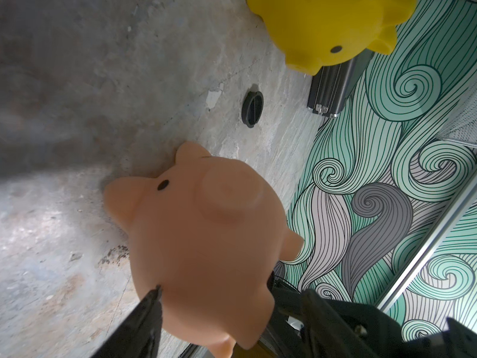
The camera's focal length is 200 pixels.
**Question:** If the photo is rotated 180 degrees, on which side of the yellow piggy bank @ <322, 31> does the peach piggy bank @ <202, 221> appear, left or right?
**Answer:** right

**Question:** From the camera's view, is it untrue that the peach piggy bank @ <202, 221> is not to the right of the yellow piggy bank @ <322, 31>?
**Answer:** no

